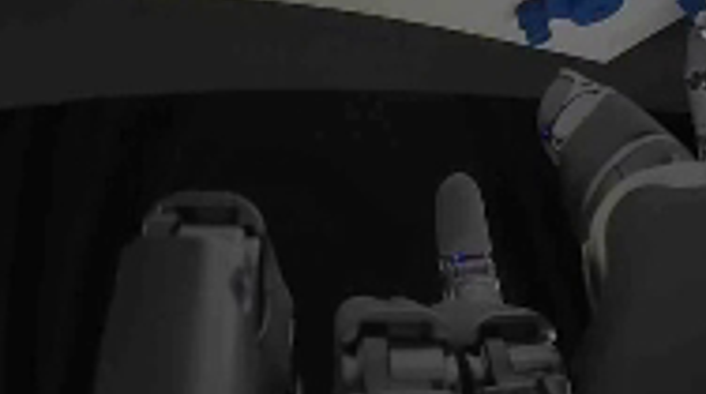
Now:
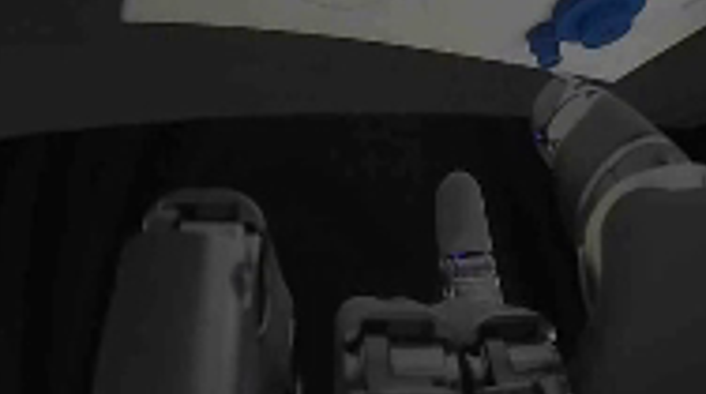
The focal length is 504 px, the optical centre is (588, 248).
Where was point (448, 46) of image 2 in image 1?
[435, 20]
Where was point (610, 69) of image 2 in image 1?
[601, 50]
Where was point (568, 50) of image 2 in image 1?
[558, 27]
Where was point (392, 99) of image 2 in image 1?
[378, 75]
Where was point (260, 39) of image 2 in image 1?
[241, 9]
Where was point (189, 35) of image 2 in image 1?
[168, 4]
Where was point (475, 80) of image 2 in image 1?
[462, 57]
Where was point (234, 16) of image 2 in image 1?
out of view
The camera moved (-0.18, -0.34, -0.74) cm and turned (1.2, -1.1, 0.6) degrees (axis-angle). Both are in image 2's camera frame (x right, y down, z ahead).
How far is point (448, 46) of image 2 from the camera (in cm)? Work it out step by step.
Same point in image 1: (435, 20)
Lens distortion: too large to triangulate
Depth ≈ 29.6 cm
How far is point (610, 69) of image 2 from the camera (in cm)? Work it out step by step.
Same point in image 1: (601, 50)
Lens distortion: too large to triangulate
Depth ≈ 44.9 cm
